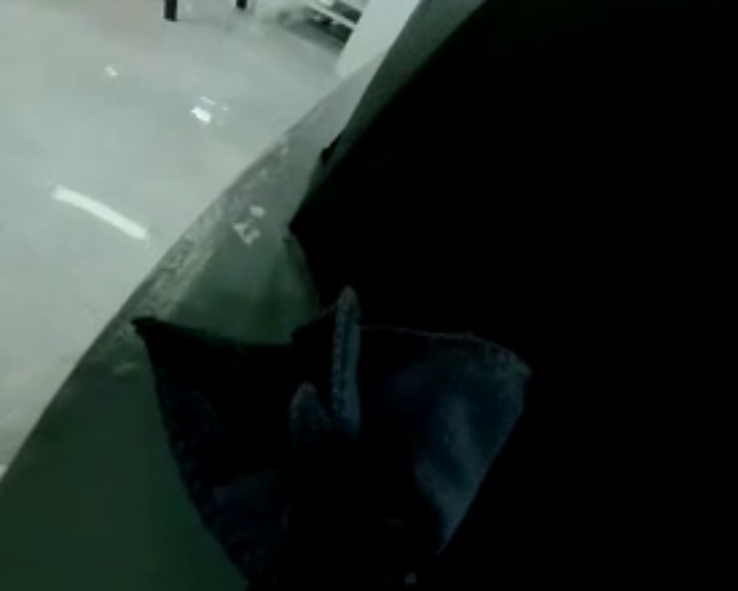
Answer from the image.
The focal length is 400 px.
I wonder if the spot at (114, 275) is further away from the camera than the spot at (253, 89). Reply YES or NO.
NO
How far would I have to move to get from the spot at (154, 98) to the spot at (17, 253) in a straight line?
roughly 0.503 m
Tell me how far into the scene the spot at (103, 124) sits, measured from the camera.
roughly 0.675 m
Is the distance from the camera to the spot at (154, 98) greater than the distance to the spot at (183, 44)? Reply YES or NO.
NO
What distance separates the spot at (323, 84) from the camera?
roughly 1.201 m
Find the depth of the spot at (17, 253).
roughly 0.441 m
